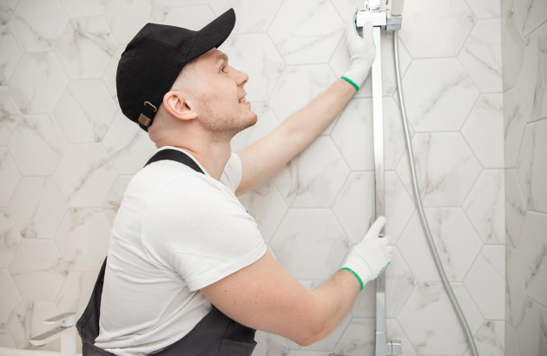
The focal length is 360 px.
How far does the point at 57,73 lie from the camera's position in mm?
1296

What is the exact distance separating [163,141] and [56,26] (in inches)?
29.9

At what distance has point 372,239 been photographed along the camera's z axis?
3.29 ft

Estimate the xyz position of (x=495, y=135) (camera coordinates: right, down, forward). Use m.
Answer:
(0.65, -0.12, 1.06)

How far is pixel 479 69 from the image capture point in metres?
1.06

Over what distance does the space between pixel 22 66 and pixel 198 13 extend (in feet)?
2.29

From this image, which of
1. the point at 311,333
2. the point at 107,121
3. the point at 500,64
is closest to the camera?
the point at 311,333

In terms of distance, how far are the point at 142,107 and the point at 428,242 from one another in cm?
88

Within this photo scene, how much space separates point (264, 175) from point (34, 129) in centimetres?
89

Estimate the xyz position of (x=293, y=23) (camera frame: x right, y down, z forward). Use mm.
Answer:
(62, -493, 1151)

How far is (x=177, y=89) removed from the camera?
0.88 metres

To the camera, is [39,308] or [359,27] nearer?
[359,27]

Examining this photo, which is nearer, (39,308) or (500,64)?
(500,64)

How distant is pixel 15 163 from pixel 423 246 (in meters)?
1.46

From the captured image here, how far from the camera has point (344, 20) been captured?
1.13 meters

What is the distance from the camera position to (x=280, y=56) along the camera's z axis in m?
1.16

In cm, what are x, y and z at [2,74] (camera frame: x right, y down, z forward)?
(-101, -39, 134)

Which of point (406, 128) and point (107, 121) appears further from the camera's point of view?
point (107, 121)

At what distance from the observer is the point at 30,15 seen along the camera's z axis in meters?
1.32

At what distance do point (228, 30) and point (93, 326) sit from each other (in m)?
0.82

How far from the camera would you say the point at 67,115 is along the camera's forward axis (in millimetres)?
1290

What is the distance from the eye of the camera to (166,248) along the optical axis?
2.36 feet

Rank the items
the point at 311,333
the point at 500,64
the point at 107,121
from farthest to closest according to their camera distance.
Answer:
the point at 107,121 > the point at 500,64 > the point at 311,333
